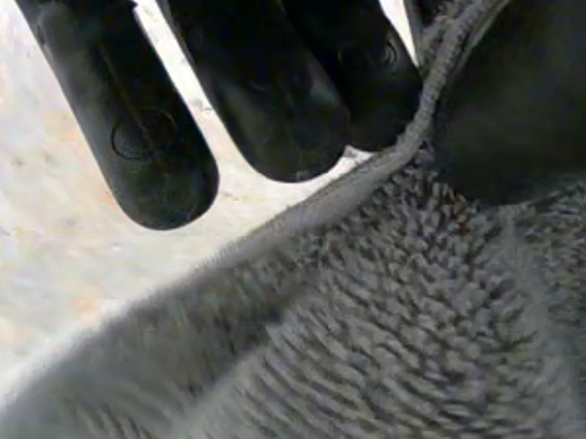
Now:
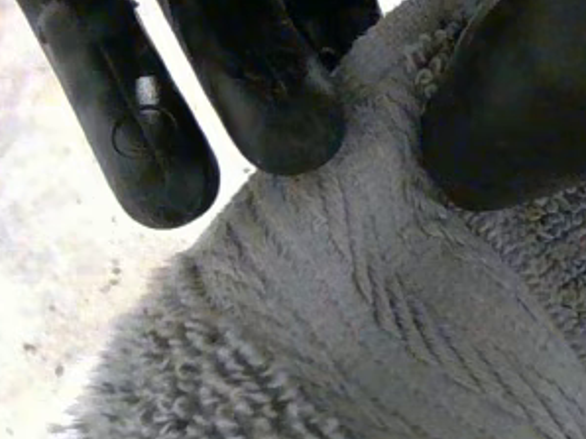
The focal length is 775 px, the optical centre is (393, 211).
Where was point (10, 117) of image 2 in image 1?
out of view
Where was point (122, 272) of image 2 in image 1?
out of view
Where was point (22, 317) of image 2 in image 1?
out of view
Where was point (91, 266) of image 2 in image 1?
out of view
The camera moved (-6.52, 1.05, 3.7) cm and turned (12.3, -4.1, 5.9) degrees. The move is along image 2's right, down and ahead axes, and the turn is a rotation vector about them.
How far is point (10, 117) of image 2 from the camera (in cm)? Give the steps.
Same point in image 1: out of view, so can't triangulate
Depth by eye ≈ 74.8 cm
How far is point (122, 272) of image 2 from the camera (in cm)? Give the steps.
Same point in image 1: out of view, so can't triangulate
Depth by eye ≈ 62.5 cm
